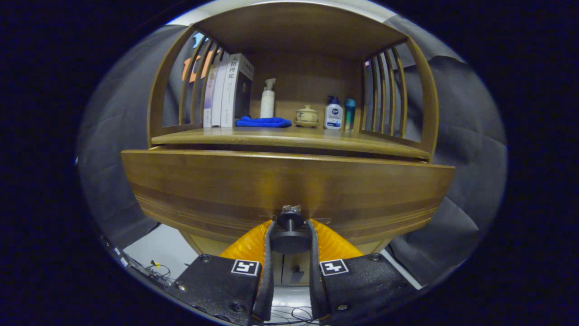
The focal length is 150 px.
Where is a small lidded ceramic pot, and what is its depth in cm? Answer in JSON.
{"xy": [306, 115], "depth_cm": 42.9}
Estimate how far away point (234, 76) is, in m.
0.305
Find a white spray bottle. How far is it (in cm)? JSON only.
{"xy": [268, 99], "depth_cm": 43.6}
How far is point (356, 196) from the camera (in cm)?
14.3
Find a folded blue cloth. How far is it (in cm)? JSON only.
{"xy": [263, 122], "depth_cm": 38.0}
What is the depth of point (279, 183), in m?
0.135
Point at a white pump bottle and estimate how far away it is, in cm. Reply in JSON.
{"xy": [334, 114], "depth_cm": 46.4}
